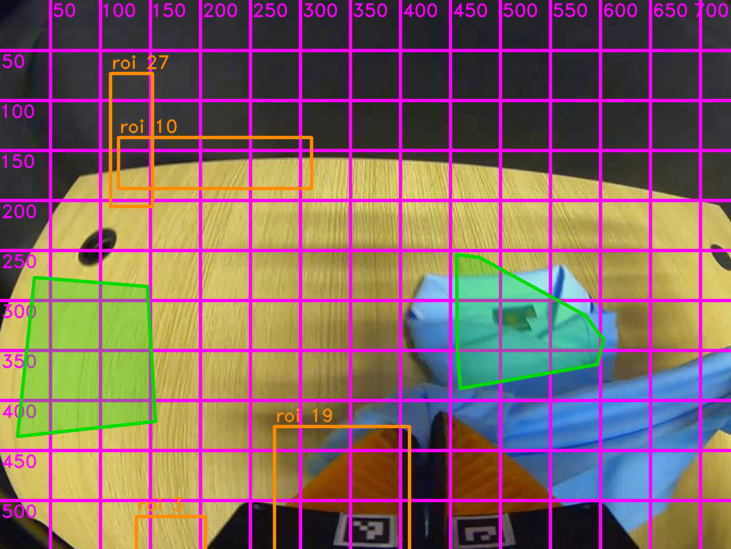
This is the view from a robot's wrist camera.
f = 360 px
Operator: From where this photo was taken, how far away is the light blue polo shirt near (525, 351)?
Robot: Around 257 mm.
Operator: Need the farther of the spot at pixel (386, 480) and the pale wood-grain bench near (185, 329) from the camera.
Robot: The pale wood-grain bench near (185, 329).
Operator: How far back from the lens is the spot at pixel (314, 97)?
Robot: Around 312 mm.
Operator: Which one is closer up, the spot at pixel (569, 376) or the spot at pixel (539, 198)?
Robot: The spot at pixel (569, 376).
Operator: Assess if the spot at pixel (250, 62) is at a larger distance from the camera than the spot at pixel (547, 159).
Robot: No.
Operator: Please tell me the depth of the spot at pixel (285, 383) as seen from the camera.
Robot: Around 270 mm.
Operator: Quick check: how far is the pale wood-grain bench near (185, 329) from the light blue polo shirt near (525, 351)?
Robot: Around 304 mm.
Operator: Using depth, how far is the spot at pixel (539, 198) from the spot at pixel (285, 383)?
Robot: Around 356 mm.
